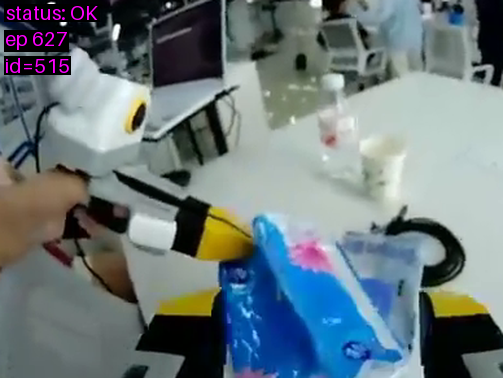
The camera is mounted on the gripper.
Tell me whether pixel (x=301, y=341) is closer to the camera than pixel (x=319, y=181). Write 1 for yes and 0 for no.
1
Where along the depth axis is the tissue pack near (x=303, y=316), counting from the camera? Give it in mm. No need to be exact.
145 millimetres.
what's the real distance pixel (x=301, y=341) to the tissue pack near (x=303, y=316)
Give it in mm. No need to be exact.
15 millimetres.
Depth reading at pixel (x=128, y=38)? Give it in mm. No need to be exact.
3580 millimetres.
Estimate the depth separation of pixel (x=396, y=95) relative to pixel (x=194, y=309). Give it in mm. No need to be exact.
643 millimetres.
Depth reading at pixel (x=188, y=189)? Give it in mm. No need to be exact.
564 millimetres.
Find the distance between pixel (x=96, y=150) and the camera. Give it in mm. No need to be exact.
152 millimetres.
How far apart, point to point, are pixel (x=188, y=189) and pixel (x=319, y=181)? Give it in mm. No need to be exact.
268 millimetres.
